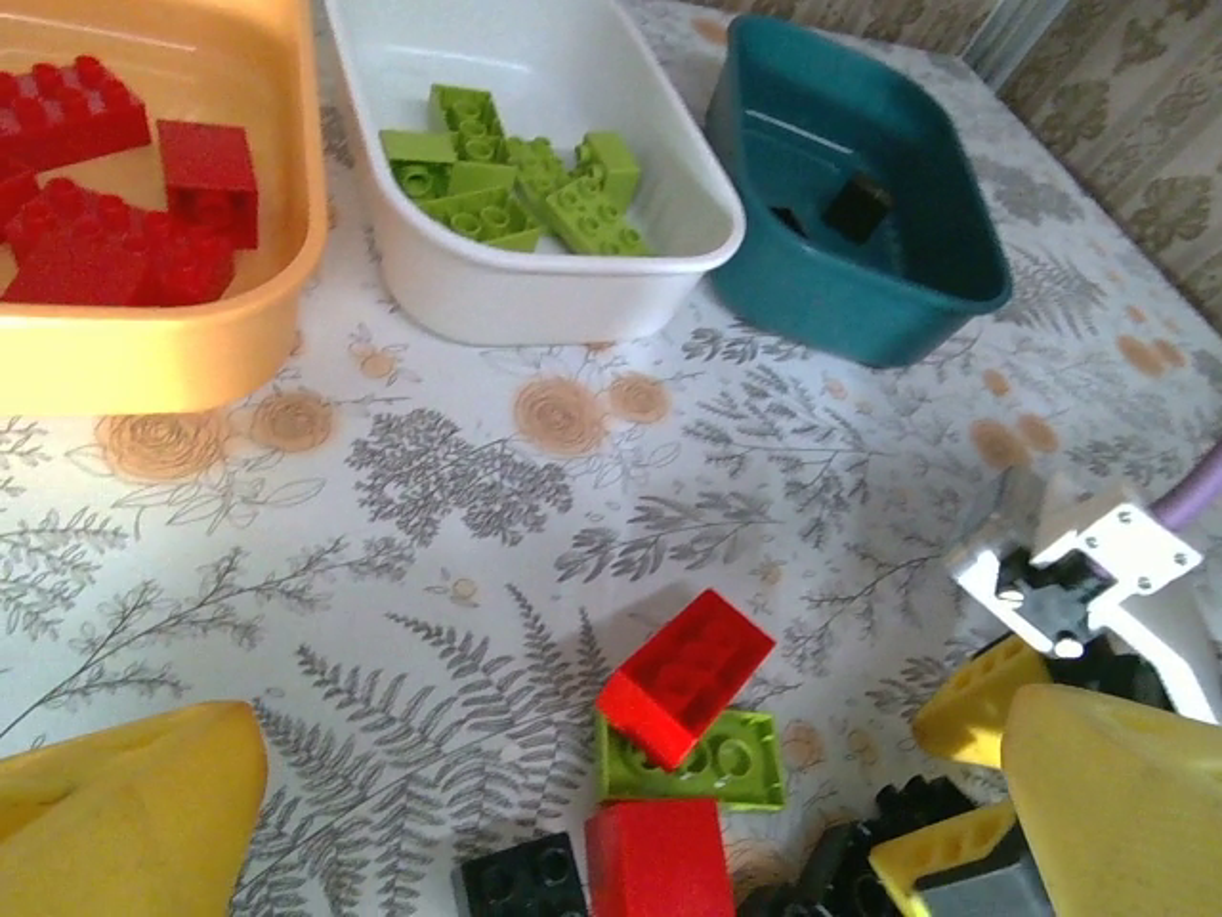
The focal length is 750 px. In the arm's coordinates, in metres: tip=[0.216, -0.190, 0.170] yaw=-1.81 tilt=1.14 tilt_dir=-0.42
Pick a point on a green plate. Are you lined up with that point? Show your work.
Green plate: at (715, 767)
Spot straight below the gripper: (435, 897)
Gap right in the picture ≈ 0.085 m
Gap up in the picture ≈ 0.040 m
Picture right, in the arm's axes = (cos(yaw), sin(yaw)) = (cos(-1.81), sin(-1.81)) = (-0.237, -0.972)
Picture up, in the arm's axes = (-sin(yaw), cos(yaw)) = (0.972, -0.237)
Move = gap right · picture right + gap up · picture up = 0.085 · (-0.237, -0.972) + 0.040 · (0.972, -0.237) = (0.019, -0.092) m
Goal = tip + move = (0.216, -0.190) + (0.019, -0.092) = (0.235, -0.282) m
Distance to move = √(0.019² + (-0.092)²) = 0.094 m
Lined up (within 0.02 m)? 0.094 ≥ 0.02, so no
